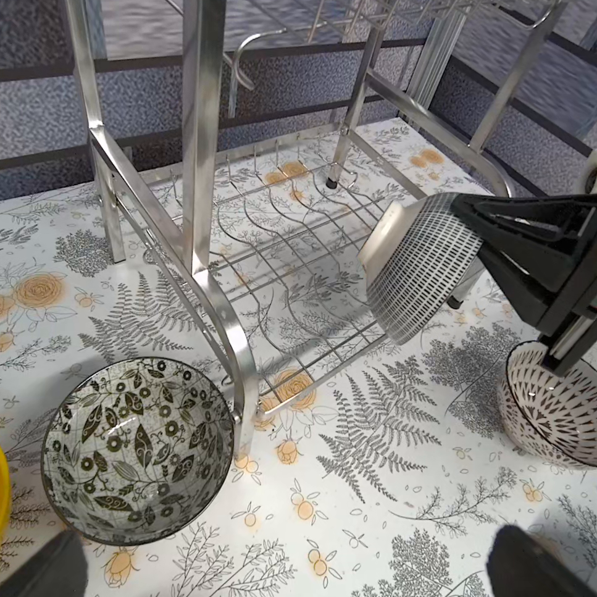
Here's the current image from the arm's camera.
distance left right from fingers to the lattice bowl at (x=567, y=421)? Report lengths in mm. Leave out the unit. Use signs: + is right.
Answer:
278
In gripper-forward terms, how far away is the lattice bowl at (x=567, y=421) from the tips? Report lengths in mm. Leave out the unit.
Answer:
255
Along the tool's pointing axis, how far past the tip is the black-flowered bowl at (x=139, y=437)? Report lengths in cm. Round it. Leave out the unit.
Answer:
18
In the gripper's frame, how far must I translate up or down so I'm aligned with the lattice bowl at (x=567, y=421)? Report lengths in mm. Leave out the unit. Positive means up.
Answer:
-187
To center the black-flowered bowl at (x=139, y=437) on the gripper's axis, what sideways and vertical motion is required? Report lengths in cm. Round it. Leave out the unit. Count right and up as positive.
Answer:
[-11, -14]
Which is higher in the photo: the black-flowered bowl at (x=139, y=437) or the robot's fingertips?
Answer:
the black-flowered bowl at (x=139, y=437)
